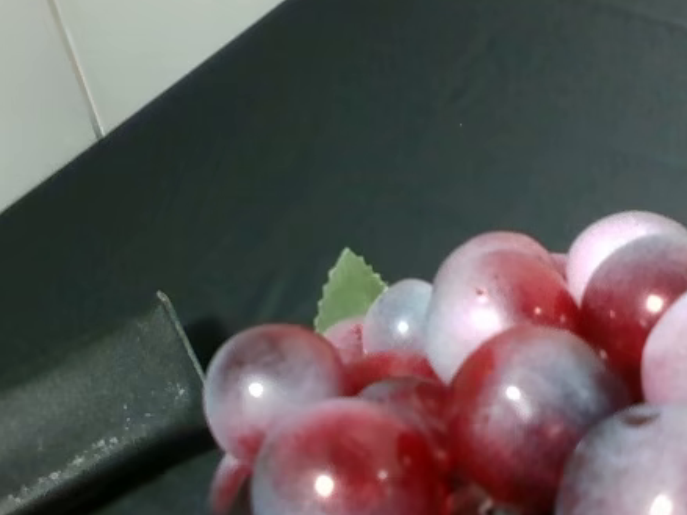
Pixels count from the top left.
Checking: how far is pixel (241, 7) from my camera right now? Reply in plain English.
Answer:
Relative to the camera, pixel (241, 7) sits at a depth of 22.5 inches.
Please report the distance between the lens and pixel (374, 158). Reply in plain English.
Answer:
The camera is separated from pixel (374, 158) by 20.8 inches.
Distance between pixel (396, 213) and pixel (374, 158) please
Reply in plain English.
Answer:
Measured point to point, pixel (396, 213) and pixel (374, 158) are 1.7 inches apart.
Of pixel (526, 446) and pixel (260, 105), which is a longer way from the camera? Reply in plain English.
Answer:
In terms of distance to the camera, between pixel (526, 446) and pixel (260, 105) the larger belongs to pixel (260, 105).
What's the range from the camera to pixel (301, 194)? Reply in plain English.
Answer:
Seen from the camera, pixel (301, 194) lies at a depth of 20.2 inches.
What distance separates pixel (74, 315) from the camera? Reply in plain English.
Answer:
The distance between the camera and pixel (74, 315) comes out to 18.4 inches.
